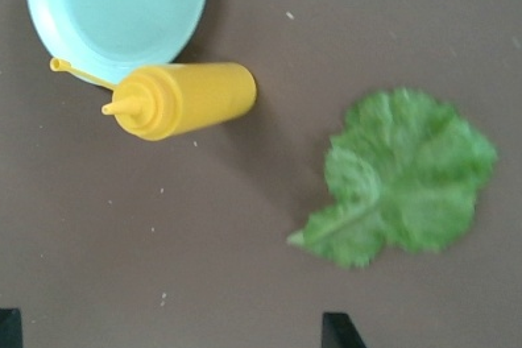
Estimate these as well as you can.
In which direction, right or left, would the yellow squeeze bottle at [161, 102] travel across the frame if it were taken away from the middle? left
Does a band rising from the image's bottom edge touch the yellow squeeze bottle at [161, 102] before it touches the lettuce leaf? no
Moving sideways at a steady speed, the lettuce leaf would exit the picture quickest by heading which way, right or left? right
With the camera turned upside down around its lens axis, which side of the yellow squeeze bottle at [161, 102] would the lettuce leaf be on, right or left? left
